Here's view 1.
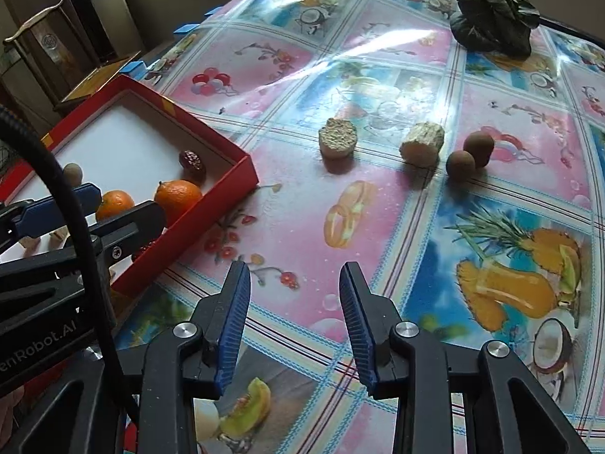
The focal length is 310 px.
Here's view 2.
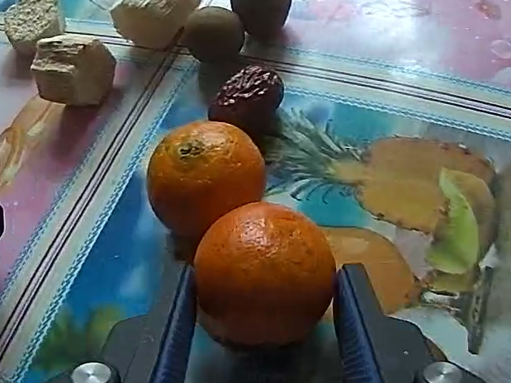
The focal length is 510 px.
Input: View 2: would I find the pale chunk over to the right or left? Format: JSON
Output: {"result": "left"}
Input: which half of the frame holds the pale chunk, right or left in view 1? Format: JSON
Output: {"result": "right"}
